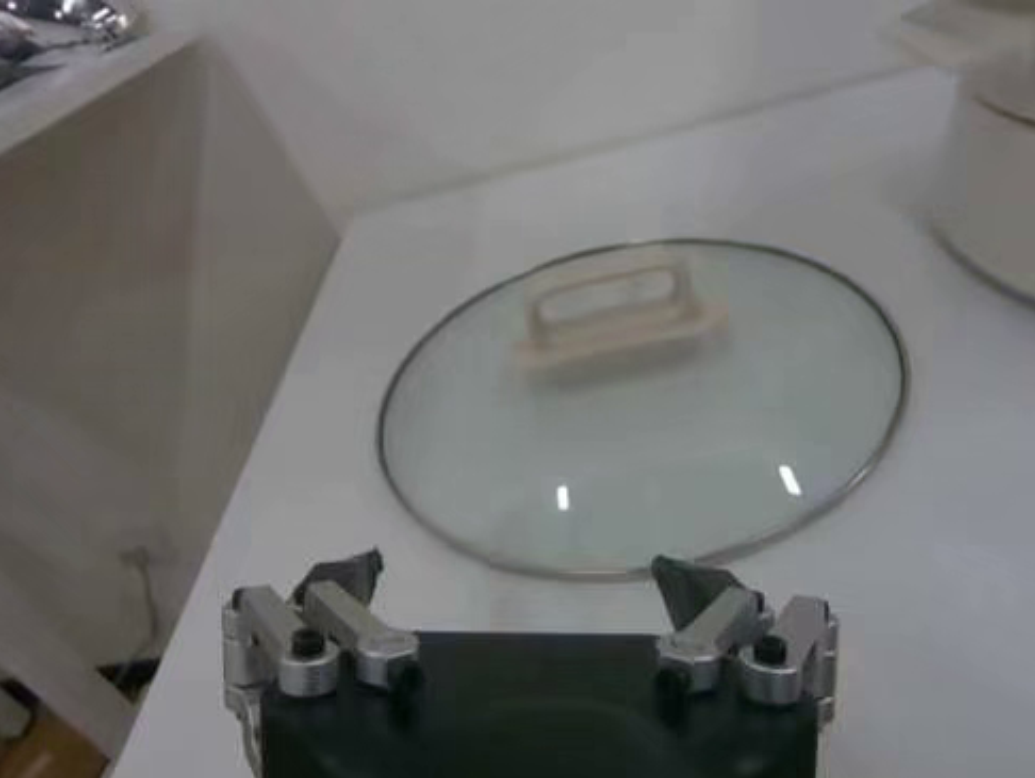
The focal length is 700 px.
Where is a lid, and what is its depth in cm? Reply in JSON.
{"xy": [644, 408], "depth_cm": 36.2}
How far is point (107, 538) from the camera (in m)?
1.024
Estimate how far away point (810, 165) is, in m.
0.525
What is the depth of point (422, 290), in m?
0.535
